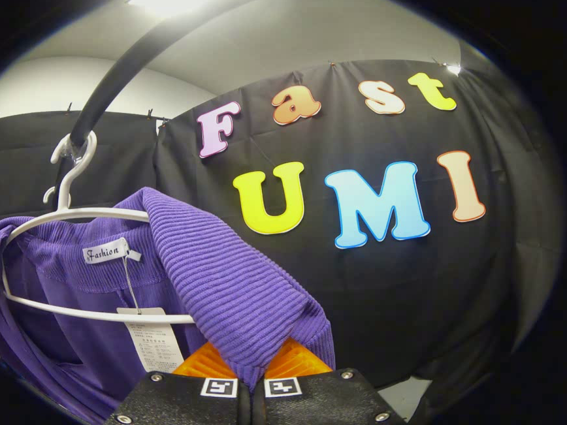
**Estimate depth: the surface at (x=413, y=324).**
From where the picture was taken, the surface at (x=413, y=324) is about 0.657 meters away.

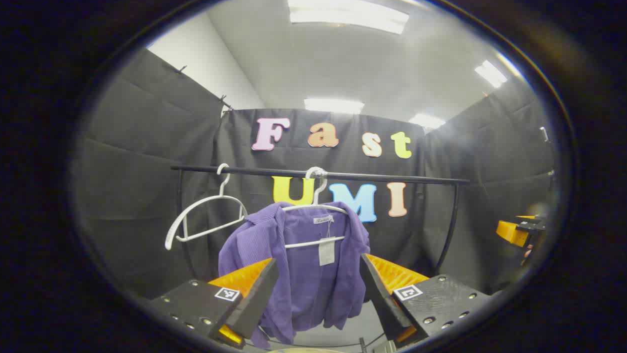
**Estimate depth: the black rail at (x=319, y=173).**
From where the picture was taken, the black rail at (x=319, y=173) is about 0.370 meters away.

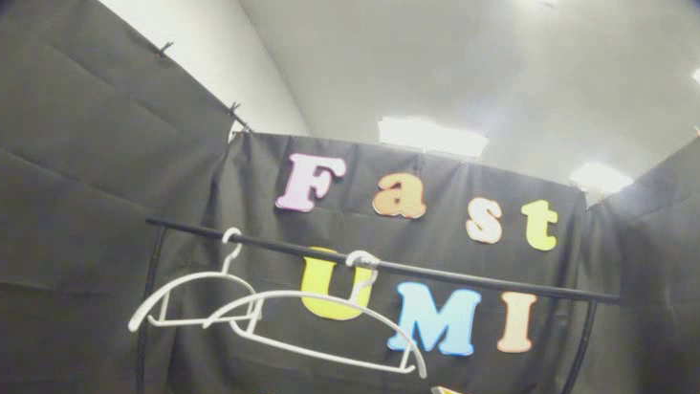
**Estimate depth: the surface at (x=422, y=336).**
From where the picture was taken, the surface at (x=422, y=336) is about 1.086 meters away.

